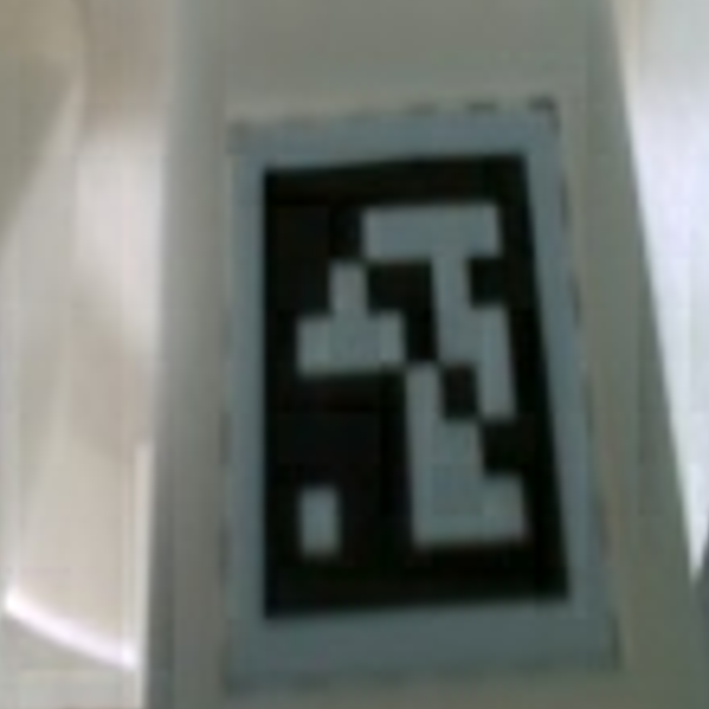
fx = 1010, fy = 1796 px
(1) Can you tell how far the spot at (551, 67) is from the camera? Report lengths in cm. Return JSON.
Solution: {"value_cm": 7.7}
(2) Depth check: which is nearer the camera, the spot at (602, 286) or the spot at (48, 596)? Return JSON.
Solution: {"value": "spot at (602, 286)"}
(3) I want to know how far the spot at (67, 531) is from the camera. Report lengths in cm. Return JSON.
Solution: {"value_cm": 15.8}
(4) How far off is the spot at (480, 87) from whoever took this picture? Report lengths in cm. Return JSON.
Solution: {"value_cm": 7.6}
